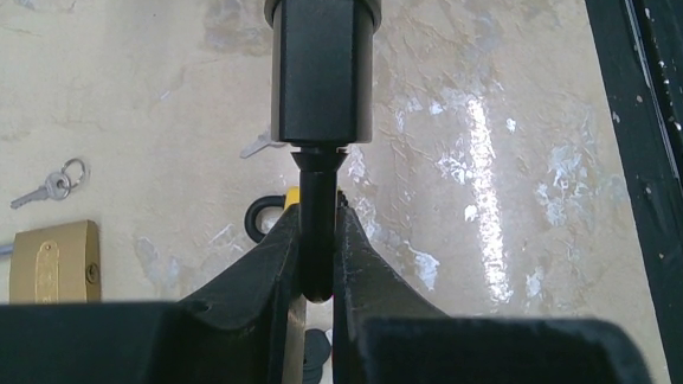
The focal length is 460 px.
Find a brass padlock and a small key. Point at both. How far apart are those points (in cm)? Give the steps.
Brass padlock: pixel (55, 260), depth ≈ 29.7 cm
Small key: pixel (55, 189), depth ≈ 32.7 cm
Offset in the image plane ≈ 4.7 cm
Depth offset = 32.7 - 29.7 = 3.0 cm
Distance = √(offset in the image plane² + depth offset²) = √(4.7² + 3.0²) = 5.6 cm
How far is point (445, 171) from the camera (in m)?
0.32
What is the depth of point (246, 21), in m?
0.36
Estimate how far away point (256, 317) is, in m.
0.07
